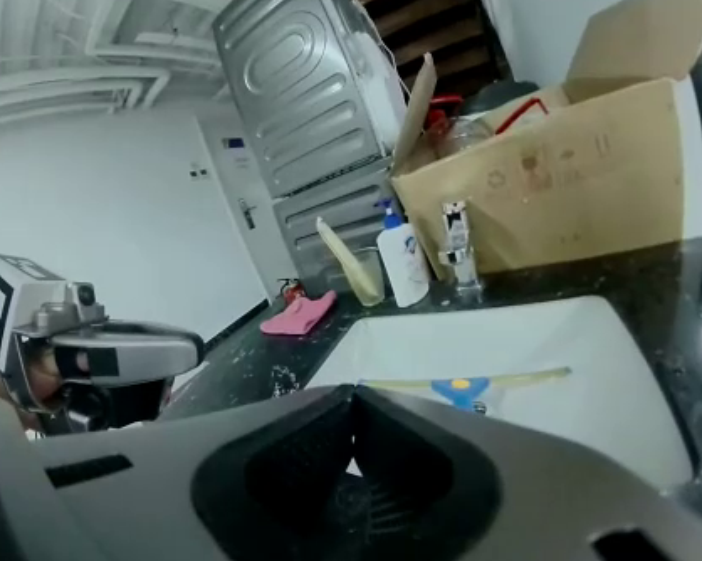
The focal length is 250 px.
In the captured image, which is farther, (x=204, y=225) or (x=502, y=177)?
(x=204, y=225)

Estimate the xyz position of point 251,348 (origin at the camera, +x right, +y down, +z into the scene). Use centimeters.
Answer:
(-21.3, 14.7, 51.6)

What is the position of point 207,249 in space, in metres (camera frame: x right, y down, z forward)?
(-1.273, -0.264, 2.055)

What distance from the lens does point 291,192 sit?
0.875 meters

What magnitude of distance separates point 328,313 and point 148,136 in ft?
7.676

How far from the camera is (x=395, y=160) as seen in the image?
45.2 cm

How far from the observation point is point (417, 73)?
5.497 ft

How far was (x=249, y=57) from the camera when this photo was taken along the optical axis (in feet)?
2.213

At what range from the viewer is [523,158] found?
1.063ft

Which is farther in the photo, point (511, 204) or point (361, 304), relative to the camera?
point (361, 304)

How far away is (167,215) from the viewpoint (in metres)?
1.760

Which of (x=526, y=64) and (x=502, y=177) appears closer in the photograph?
(x=502, y=177)

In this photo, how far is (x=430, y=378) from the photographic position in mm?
320

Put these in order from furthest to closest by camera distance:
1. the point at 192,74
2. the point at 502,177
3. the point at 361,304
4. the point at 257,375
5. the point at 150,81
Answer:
1. the point at 192,74
2. the point at 150,81
3. the point at 361,304
4. the point at 257,375
5. the point at 502,177

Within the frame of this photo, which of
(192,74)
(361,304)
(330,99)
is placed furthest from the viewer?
(192,74)

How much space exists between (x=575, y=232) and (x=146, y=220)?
93.55 inches

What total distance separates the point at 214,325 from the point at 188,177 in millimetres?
1339

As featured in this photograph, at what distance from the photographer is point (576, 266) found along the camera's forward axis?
35.6cm

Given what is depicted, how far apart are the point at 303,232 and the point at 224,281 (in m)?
1.589

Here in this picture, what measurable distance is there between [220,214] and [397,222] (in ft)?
7.412

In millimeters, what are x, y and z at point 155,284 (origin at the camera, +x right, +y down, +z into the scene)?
(-1487, 50, 1649)

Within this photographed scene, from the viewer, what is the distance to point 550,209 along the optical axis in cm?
34.6
